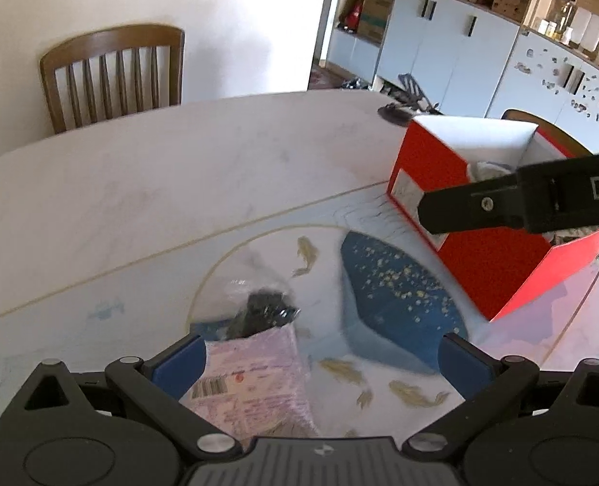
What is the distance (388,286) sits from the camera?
33.2cm

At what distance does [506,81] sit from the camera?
67.47 inches

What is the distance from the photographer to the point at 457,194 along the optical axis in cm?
13.1

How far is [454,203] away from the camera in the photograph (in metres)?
0.13

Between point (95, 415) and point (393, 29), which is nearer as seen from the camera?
point (95, 415)

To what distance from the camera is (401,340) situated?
292mm

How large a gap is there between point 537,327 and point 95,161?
1.841ft

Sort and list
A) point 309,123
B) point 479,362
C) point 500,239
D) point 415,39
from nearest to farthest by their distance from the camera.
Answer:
point 479,362 → point 500,239 → point 309,123 → point 415,39

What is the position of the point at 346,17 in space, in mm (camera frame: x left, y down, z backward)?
(-363, -1920, -2626)

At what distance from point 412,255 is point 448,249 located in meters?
0.04

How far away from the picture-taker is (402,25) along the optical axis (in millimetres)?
2177

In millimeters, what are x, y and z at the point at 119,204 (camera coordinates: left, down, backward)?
(197, -43, -361)

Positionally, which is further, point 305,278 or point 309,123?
point 309,123

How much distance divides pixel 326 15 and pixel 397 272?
3.08m

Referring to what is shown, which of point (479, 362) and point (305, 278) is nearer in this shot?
point (479, 362)

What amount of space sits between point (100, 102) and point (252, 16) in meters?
0.58

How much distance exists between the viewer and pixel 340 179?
17.50 inches

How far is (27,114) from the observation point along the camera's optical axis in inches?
33.26

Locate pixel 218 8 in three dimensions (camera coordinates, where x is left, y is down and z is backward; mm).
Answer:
(279, -769, -986)

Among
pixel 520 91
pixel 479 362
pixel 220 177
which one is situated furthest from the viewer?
pixel 520 91

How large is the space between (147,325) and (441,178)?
1.002 ft

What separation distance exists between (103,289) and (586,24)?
8.130ft

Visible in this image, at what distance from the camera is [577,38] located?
1.39 metres
